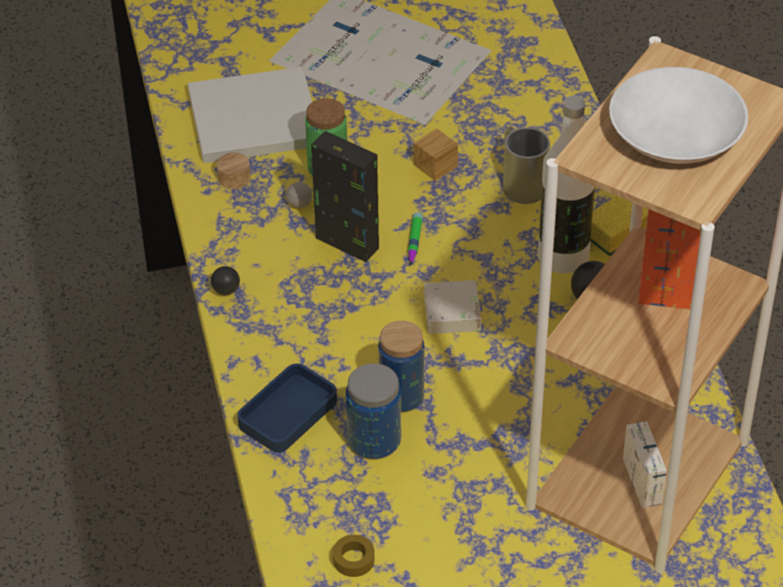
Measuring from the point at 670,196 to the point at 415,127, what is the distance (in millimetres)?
1058

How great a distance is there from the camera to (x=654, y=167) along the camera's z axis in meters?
2.365

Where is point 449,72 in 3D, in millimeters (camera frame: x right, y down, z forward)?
(93, -357, 3432)

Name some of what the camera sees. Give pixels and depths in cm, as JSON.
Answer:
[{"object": "box", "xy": [251, 113], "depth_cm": 333.8}]

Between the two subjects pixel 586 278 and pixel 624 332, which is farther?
pixel 586 278

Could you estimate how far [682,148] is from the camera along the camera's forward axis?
2.379 metres

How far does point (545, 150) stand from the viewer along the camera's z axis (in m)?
3.166

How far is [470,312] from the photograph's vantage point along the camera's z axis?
9.958ft

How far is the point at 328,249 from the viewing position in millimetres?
3161

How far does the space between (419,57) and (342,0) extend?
0.644ft

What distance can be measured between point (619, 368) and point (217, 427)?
1.664 m

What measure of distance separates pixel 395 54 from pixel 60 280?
1.204 metres

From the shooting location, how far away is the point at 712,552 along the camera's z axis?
2776 mm

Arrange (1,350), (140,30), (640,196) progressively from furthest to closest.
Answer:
1. (1,350)
2. (140,30)
3. (640,196)

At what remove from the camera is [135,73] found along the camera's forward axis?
401.1 cm

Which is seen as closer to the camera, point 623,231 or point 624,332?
point 624,332

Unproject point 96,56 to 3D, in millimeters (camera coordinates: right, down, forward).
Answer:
(-676, -542, 4867)

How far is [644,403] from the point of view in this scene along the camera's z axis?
9.638ft
